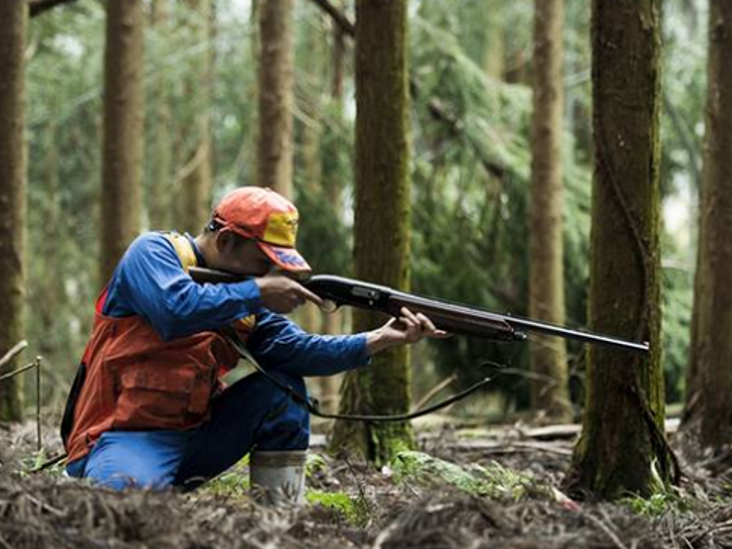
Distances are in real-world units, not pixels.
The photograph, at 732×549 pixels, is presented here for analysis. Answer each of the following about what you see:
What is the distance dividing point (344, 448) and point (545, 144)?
434 inches

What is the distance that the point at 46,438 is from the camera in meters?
18.2

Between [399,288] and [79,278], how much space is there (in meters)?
26.7

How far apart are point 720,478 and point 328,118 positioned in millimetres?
14901

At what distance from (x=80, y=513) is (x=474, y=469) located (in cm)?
781

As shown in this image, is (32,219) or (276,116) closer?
(276,116)

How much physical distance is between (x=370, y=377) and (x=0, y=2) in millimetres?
7550

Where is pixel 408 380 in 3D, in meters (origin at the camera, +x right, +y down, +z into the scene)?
(0.29, 0.72, 16.05)

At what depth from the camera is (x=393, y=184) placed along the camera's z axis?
15.9 metres

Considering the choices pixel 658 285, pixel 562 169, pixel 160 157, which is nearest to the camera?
pixel 658 285

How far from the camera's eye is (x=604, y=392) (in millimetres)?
12852

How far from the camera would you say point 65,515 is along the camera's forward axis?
7730 mm

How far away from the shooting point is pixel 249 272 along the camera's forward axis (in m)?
9.92

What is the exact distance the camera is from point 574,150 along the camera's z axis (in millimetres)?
33134

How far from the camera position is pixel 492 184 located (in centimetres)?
2937

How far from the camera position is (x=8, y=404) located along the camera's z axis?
20.6 m

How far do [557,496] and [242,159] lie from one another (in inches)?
1127

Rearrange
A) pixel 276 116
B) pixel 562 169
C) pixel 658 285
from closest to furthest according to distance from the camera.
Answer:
1. pixel 658 285
2. pixel 276 116
3. pixel 562 169

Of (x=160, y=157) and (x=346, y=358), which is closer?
(x=346, y=358)

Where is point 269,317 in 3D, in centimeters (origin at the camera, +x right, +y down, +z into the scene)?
(-43, 19, 1063)

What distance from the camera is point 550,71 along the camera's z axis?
86.1 feet

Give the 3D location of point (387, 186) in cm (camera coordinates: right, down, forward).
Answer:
(14, -59, 1591)

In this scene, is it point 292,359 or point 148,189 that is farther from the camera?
point 148,189
